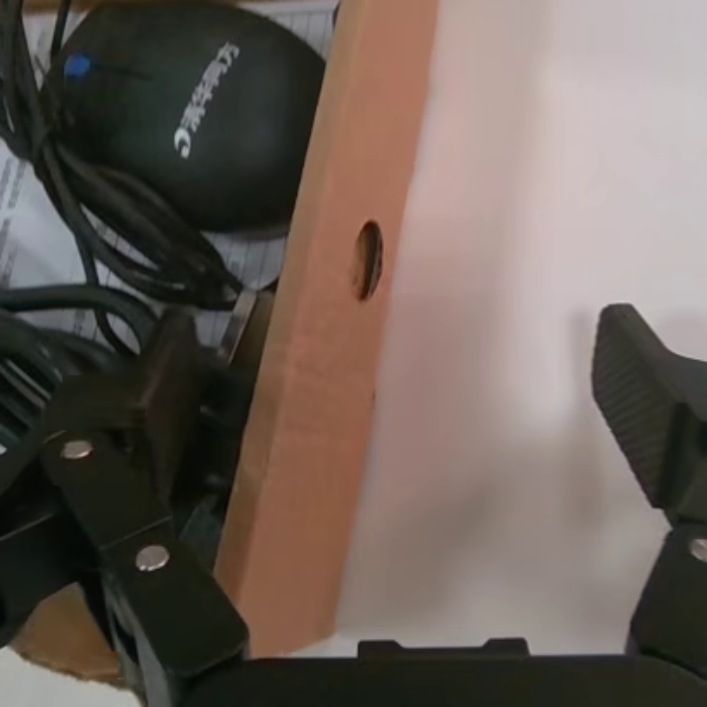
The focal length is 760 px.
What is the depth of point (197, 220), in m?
0.188
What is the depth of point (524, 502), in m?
0.174
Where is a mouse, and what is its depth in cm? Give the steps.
Pixel: (182, 76)
Opposite edges: (157, 193), (203, 1)
Span in pixels = sqrt((203 - 157)^2 + (193 - 1)^2) = 197 px
Physical span ≈ 5.1 cm
Depth = focal length * physical span / span in pixels = 760 * 5.1 / 197 = 19.7 cm
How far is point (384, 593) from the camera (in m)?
0.180
